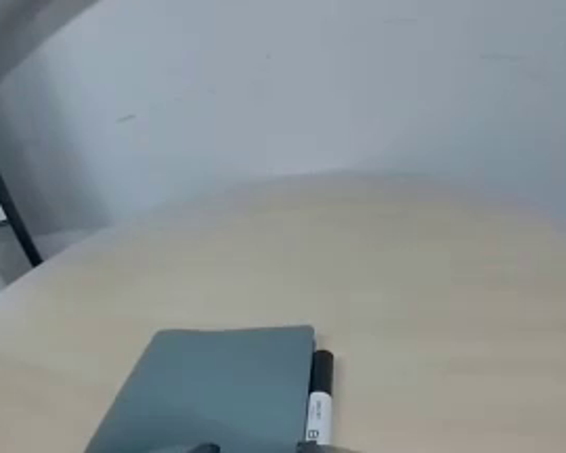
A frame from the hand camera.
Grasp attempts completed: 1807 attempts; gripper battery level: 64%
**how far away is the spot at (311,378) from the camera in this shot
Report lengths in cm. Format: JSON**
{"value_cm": 21.0}

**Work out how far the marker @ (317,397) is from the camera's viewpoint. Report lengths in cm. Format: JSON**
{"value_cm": 19.3}

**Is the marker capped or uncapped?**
Capped

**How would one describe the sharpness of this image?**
Somewhat soft and blurry

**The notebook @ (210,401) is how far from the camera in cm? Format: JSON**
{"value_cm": 20.3}

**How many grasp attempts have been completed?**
A total of 1807 grasp attempts have been completed.

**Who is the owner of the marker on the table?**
Cannot be determined from the photo

